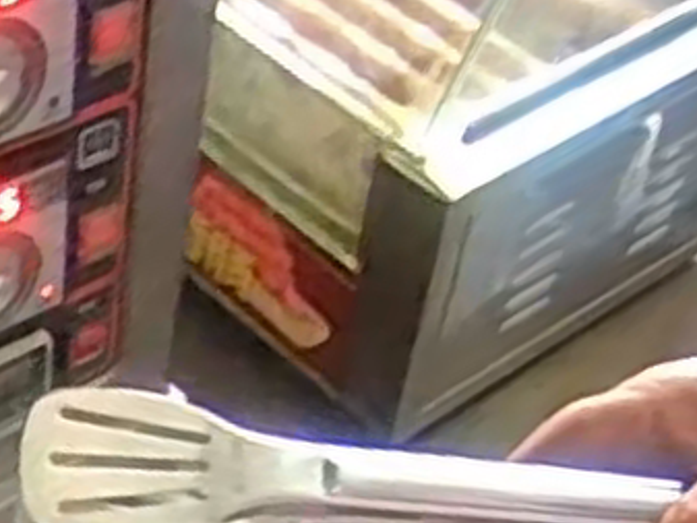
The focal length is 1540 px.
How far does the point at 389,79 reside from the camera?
94.9cm

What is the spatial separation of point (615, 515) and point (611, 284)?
0.596 metres

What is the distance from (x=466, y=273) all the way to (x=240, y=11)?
8.44 inches

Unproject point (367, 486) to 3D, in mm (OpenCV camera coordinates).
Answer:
(6, 67, 461)

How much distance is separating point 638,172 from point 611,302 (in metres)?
0.129

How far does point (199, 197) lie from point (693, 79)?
0.318 meters

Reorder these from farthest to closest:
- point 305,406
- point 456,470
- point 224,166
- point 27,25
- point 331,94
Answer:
point 305,406, point 224,166, point 331,94, point 27,25, point 456,470

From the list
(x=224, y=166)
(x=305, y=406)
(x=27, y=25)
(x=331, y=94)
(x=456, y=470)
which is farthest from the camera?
(x=305, y=406)

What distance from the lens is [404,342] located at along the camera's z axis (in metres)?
0.957

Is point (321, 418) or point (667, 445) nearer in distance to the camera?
point (667, 445)

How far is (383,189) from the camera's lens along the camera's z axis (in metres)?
0.903

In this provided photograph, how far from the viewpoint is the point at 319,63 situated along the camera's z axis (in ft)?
3.056

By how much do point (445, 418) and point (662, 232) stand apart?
0.222 m

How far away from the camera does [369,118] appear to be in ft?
2.810

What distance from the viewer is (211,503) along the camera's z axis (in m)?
0.442

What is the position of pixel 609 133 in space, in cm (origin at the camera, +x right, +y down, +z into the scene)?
(15.3, -7.5, 93.0)

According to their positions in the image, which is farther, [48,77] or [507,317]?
[507,317]

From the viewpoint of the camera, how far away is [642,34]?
0.961 meters

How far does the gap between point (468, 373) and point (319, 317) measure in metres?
0.109

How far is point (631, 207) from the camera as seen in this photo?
1018mm

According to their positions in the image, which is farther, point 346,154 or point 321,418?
point 321,418

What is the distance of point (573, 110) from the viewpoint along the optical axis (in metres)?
0.908

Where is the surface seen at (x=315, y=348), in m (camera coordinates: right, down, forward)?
(-0.021, 0.055, 0.969)
